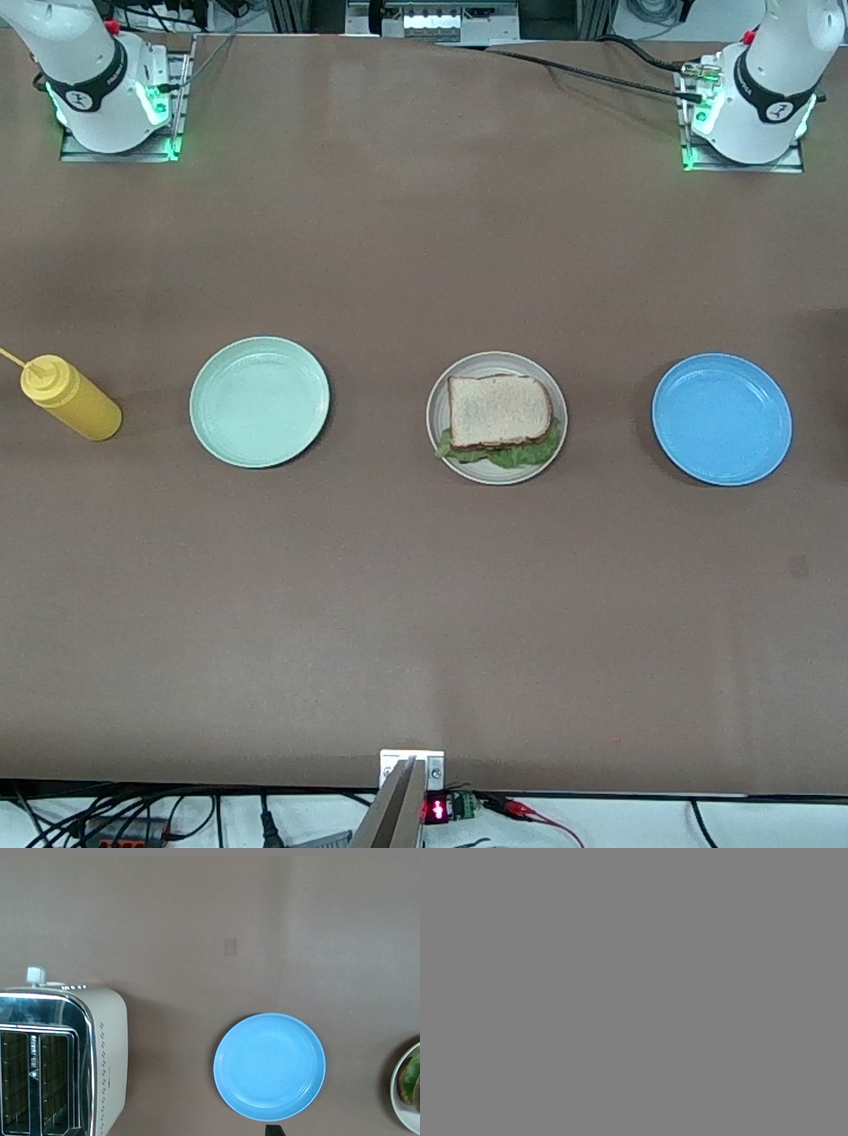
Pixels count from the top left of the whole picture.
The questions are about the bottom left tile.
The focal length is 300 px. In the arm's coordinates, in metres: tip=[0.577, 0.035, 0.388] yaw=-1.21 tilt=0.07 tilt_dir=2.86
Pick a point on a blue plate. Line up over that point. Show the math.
Blue plate: pixel (269, 1065)
Where the gripper would land: (200, 1021)
Error right in the image ≈ 0.125 m
Error up in the image ≈ -0.082 m
Image right, in the arm's axes = (cos(yaw), sin(yaw)) = (cos(-1.21), sin(-1.21)) = (0.353, -0.936)
Image up, in the arm's axes = (-sin(yaw), cos(yaw)) = (0.936, 0.353)
Move = error right × image right + error up × image up = 0.125 × (0.353, -0.936) + (-0.082) × (0.936, 0.353) = (-0.033, -0.146) m
New position = tip + move = (0.577, 0.035) + (-0.033, -0.146) = (0.544, -0.111) m
Distance to move = √((-0.033)² + (-0.146)²) = 0.150 m
Lined up to begin with (within 0.02 m)? 0.150 ≥ 0.02, so no
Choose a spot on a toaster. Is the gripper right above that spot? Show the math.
Toaster: pixel (53, 1070)
Where the gripper would land: (200, 1021)
Error right in the image ≈ -0.200 m
Error up in the image ≈ -0.043 m
Image right, in the arm's axes = (cos(yaw), sin(yaw)) = (cos(-1.21), sin(-1.21)) = (0.353, -0.936)
Image up, in the arm's axes = (-sin(yaw), cos(yaw)) = (0.936, 0.353)
Move = error right × image right + error up × image up = -0.200 × (0.353, -0.936) + (-0.043) × (0.936, 0.353) = (-0.111, 0.172) m
New position = tip + move = (0.577, 0.035) + (-0.111, 0.172) = (0.466, 0.207) m
Distance to move = √((-0.111)² + 0.172²) = 0.205 m
Lined up (within 0.02 m)? 0.205 ≥ 0.02, so no
